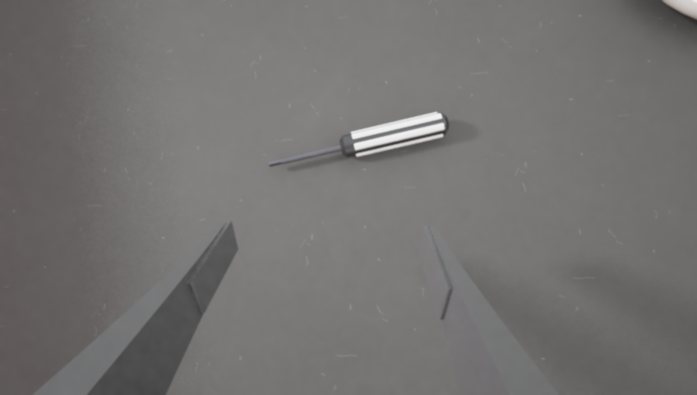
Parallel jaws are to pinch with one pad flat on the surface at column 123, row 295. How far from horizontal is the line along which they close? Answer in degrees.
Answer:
90°.
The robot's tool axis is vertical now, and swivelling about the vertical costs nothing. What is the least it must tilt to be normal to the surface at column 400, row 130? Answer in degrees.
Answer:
7°.
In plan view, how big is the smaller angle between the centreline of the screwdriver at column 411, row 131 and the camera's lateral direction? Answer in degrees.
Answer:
12°.
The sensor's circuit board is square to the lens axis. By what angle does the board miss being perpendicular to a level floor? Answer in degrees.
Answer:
76°.
